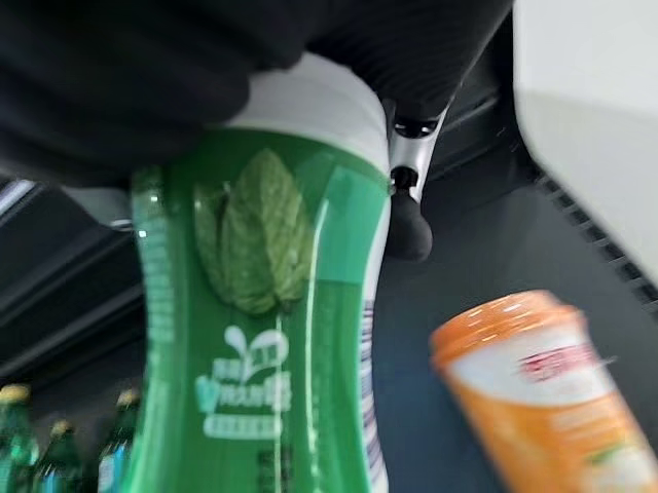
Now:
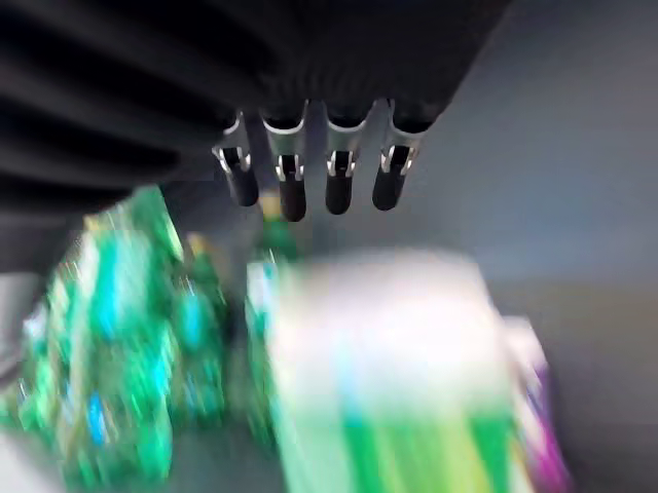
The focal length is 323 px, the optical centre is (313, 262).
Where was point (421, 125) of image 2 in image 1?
on the gripper
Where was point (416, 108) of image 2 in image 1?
on the gripper
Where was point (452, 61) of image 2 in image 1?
on the gripper
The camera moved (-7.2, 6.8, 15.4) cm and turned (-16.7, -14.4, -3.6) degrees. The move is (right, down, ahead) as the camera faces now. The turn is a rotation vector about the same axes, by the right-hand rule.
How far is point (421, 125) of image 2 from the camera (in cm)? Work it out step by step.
Same point in image 1: it moves with the camera, so can't triangulate
Depth ~ 9.7 cm
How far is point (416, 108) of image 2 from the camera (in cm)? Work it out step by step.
Same point in image 1: it moves with the camera, so can't triangulate
Depth ~ 8.0 cm
